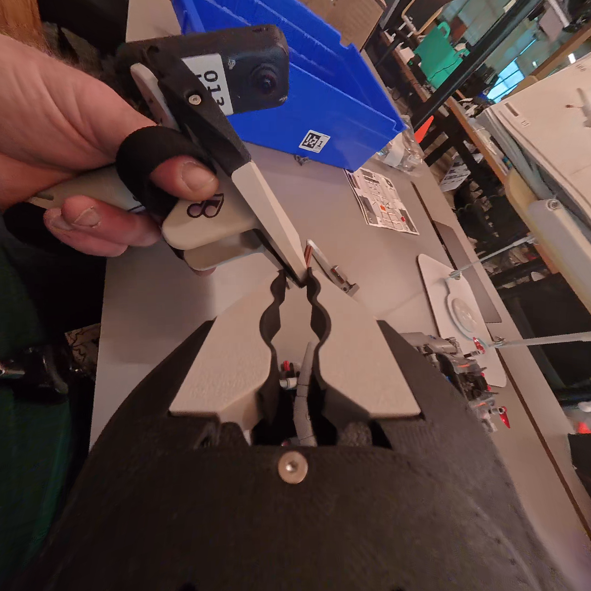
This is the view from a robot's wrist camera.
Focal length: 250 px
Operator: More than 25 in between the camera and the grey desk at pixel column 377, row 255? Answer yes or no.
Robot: No.
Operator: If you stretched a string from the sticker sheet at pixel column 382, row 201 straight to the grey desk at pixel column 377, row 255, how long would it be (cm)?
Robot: 15.5 cm.
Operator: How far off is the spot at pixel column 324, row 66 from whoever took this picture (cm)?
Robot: 45.5 cm.
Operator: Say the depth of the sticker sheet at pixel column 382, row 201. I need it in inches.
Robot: 18.7 in.
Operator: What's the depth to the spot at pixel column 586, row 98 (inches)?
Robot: 11.7 in.
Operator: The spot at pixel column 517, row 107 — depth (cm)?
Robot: 31.7 cm.
